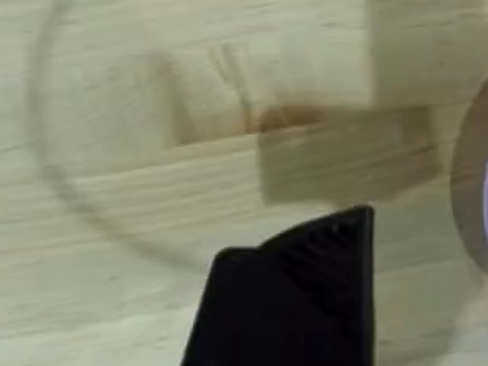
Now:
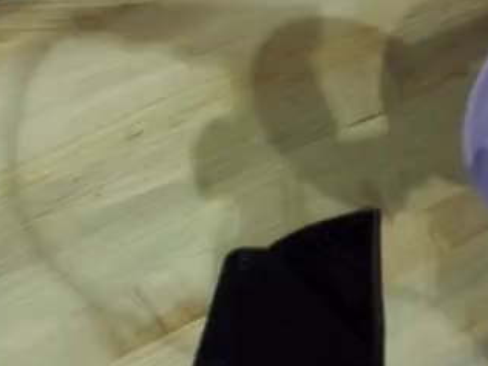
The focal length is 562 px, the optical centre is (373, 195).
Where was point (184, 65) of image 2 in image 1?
out of view
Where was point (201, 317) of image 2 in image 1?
[305, 123]
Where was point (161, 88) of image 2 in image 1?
out of view
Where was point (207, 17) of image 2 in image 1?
out of view
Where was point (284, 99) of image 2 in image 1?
out of view
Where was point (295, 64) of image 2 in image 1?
out of view
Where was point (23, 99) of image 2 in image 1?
out of view
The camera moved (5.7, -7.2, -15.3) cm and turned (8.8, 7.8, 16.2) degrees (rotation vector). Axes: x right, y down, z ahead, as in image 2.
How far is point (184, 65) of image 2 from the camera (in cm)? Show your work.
Same point in image 1: out of view, so can't triangulate
Depth ≈ 41.3 cm
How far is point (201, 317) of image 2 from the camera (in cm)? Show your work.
Same point in image 1: (305, 123)
Lens distortion: small
With the camera's turn undone = (305, 123) rotated by (-8.8, -7.8, -16.2) degrees = (221, 241)
Disparity in y = 241 − 317 = -76 px
Pixels from centre = 241 − 195 = 46 px
Depth = (focal length × move down − pixels from centre × move ahead) / disparity = (562 × (-7.2) − 46 × (-15.3)) / (-76) = (-4046.4 − (-703.8)) / (-76) = -3342.6 / (-76) = 44.0 cm
